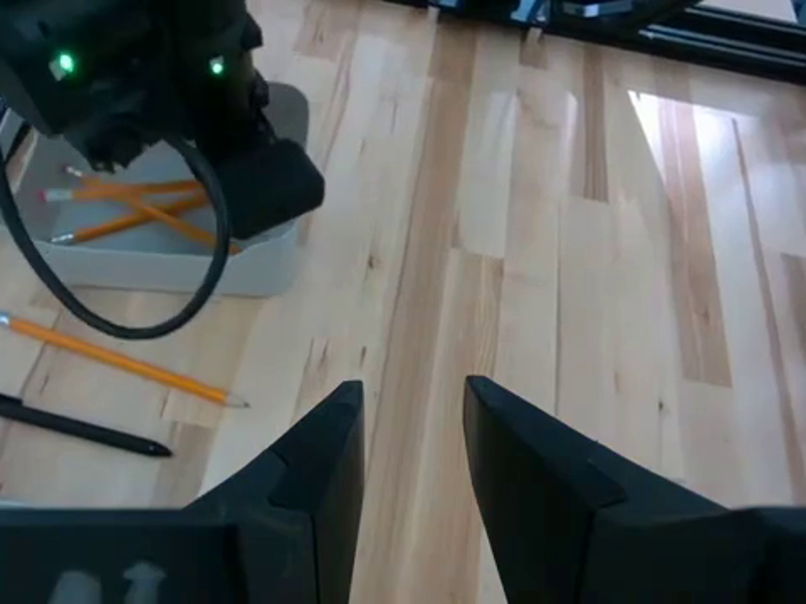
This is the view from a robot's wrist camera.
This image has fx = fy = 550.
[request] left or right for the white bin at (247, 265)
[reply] The white bin at (247, 265)? left.
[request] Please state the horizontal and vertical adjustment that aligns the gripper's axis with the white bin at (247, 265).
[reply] Move the gripper 0.09 m left and 0.04 m down.
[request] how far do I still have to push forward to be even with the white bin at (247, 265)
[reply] Roughly 0.25 m ahead of the tips.
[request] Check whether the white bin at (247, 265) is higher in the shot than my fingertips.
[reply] Yes.
